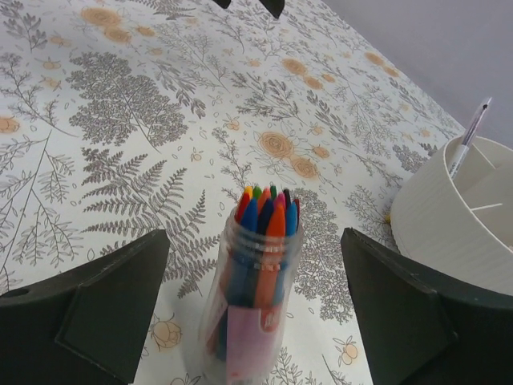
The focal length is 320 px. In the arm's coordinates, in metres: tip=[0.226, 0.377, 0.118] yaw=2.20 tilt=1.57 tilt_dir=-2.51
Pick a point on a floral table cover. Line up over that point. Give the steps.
Floral table cover: at (145, 108)
Where the gripper would land: (253, 236)
Offset right in the picture ~ -0.091 m
Offset up in the picture ~ 0.194 m
Picture right, in the arm's axes = (cos(yaw), sin(yaw)) = (cos(2.20), sin(2.20)) = (-0.589, 0.808)
Picture up, in the arm's axes = (-sin(yaw), cos(yaw)) = (-0.808, -0.589)
Move = offset right * picture right + offset up * picture up = -0.091 * (-0.589, 0.808) + 0.194 * (-0.808, -0.589) = (-0.103, -0.188) m
New position = tip + move = (0.226, 0.377) + (-0.103, -0.188) = (0.123, 0.189) m
Length of the move = sqrt((-0.103)**2 + (-0.188)**2) = 0.214 m
Lined up before the move (within 0.02 m)? 0.214 >= 0.02, so no
